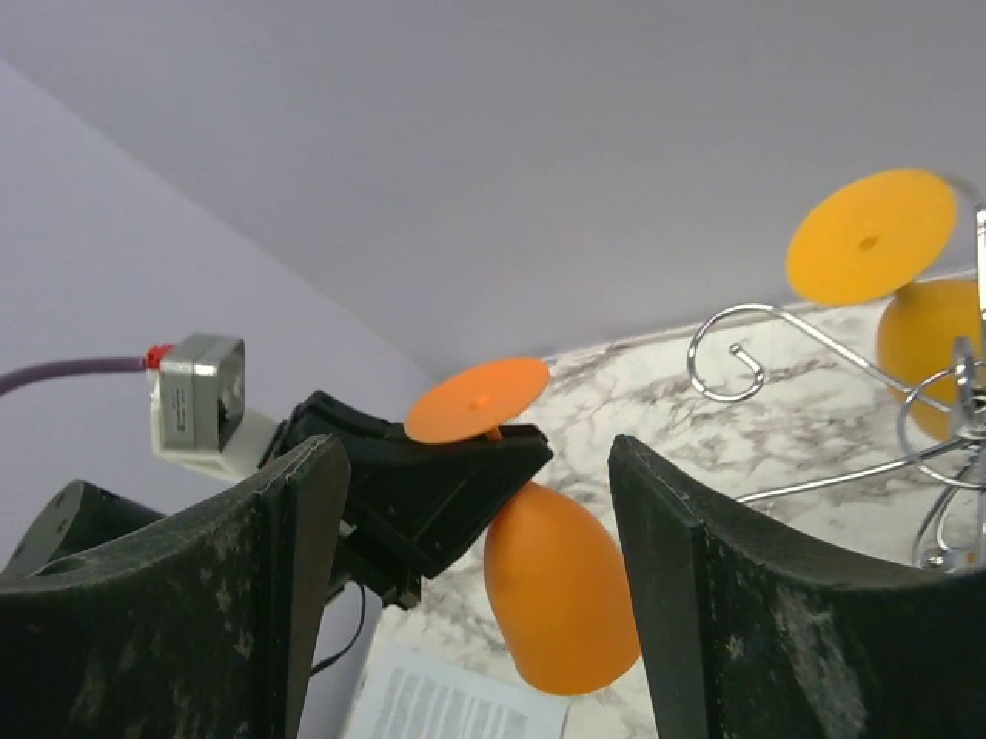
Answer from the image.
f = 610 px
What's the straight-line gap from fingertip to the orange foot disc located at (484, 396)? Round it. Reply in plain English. The orange foot disc located at (484, 396) is located 15 cm from the end effector's fingertips.
